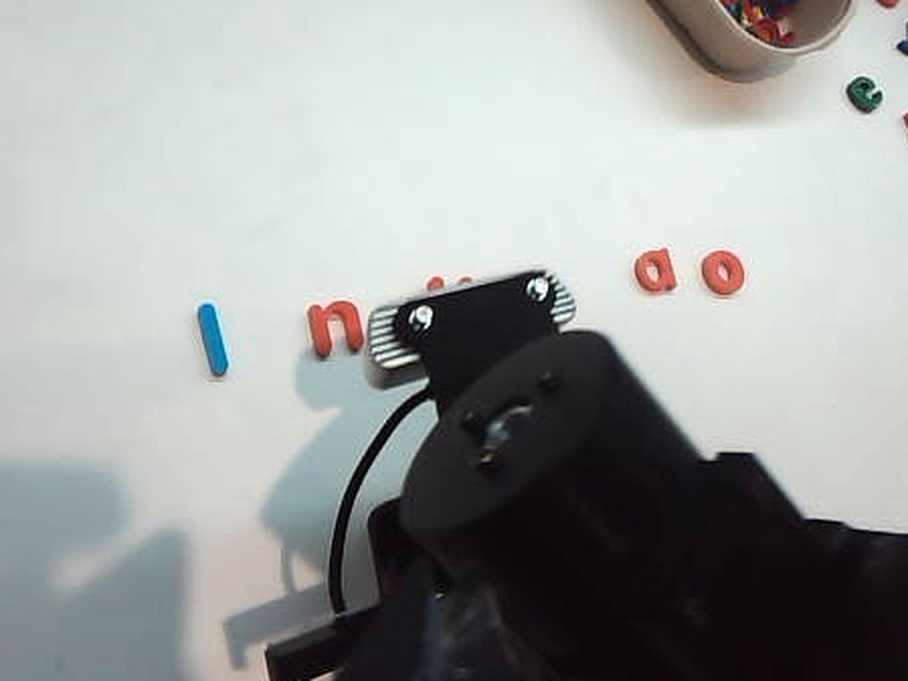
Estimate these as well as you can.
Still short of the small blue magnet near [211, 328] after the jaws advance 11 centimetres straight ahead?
yep

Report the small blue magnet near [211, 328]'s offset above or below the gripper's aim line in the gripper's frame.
down: 15.0 centimetres

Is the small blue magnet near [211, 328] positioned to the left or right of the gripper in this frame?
left

